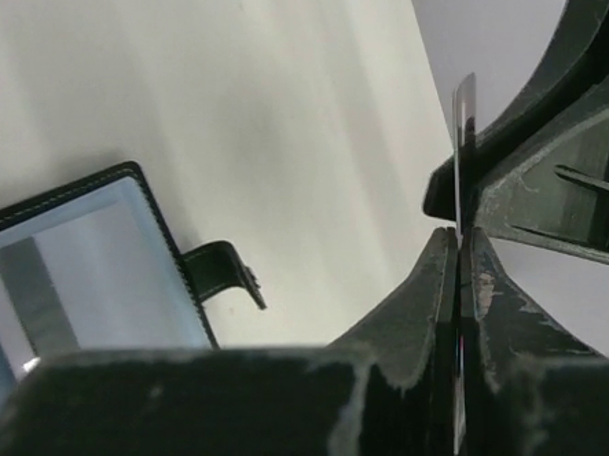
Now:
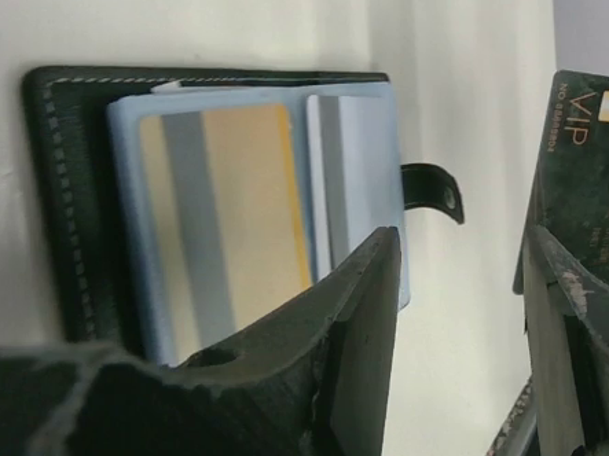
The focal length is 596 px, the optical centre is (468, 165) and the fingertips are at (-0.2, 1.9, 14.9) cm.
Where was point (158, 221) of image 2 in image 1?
out of view
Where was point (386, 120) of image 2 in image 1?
[134, 222]
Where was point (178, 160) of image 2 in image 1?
out of view
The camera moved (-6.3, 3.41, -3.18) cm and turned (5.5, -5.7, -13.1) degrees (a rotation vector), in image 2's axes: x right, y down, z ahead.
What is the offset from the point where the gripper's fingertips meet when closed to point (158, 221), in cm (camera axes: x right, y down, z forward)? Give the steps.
Same point in image 1: out of view, so can't triangulate
Estimated depth ≈ 13.0 cm
Right of the camera = (x − centre x) × depth ÷ focal length = (158 − 468) × 13.0 ÷ 596 = -6.8 cm
Down from the camera = (y − centre y) × depth ÷ focal length = (221 − 165) × 13.0 ÷ 596 = 1.2 cm
From the fingertips = (right, down, depth) − fingertips = (-6.8, 1.2, 13.0) − (-0.2, 1.9, 14.9) = (-6.6, -0.7, -1.9) cm
Is that point where the fingertips would close? no
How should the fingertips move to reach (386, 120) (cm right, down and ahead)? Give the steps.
Same point in image 1: (134, 222)
Lens distortion: small
Without the rotation = (134, 222) rotated by (-5.5, 5.7, 13.1) degrees = (195, 208)
Shift in x = 195 − 386 = -191 px
Pixels from centre = 195 − 468 = -273 px
Depth = (focal length × move right − pixels from centre × move ahead) ÷ shift = (596 × (-6.3) − (-273) × (-3.18)) ÷ (-191) = (-3754.8 − 868.14) ÷ (-191) = -4622.94 ÷ (-191) = 24.2 cm
Right of the camera = (x − centre x) × depth ÷ focal length = (386 − 468) × 24.2 ÷ 596 = -3.3 cm
Down from the camera = (y − centre y) × depth ÷ focal length = (120 − 165) × 24.2 ÷ 596 = -1.8 cm
From the fingertips = (right, down, depth) − fingertips = (-3.3, -1.8, 24.2) − (-0.2, 1.9, 14.9) = (-3.1, -3.7, 9.3) cm
Is that point where the fingertips would close? no
